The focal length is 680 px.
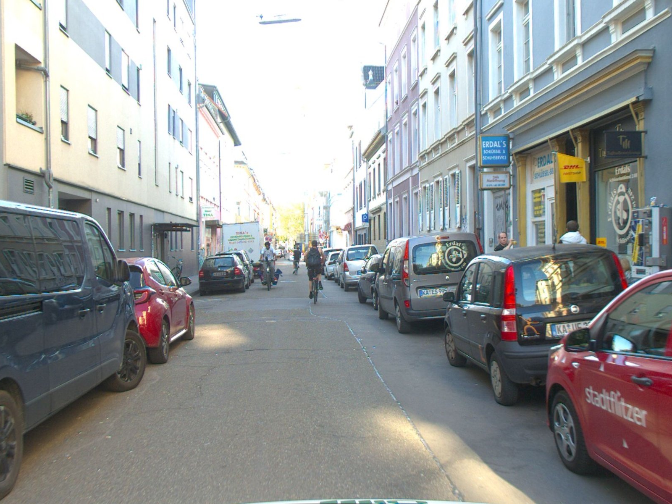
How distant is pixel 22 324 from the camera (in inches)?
187

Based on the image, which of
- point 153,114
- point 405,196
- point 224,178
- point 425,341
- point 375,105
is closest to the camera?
point 425,341

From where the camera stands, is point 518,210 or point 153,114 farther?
point 153,114

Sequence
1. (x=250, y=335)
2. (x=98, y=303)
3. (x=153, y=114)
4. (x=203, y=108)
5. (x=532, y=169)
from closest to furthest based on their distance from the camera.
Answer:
(x=98, y=303) < (x=250, y=335) < (x=532, y=169) < (x=153, y=114) < (x=203, y=108)

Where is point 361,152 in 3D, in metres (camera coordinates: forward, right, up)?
(56.41, 2.13, 7.87)

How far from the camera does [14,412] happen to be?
4547 millimetres

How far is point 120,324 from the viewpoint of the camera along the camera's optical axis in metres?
7.35

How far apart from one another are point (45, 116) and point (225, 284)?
1004 cm

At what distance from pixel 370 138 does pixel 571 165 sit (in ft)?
127

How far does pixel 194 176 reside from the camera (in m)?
43.0

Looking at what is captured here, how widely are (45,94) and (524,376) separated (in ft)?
47.9

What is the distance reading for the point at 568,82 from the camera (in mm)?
13791

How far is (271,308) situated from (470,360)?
9484 millimetres

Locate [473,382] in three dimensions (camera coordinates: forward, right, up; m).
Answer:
(8.05, 1.63, -1.48)

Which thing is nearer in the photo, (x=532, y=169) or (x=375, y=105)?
(x=532, y=169)

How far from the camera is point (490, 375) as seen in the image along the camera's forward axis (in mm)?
8439

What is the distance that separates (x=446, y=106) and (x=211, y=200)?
95.6ft

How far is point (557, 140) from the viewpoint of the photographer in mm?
14204

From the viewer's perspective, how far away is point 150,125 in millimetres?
29752

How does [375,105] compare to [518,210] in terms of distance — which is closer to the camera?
[518,210]

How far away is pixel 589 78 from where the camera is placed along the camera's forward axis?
1215 centimetres

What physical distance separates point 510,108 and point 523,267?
11.4 metres

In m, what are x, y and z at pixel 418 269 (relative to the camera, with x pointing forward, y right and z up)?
(12.37, 1.50, -0.31)
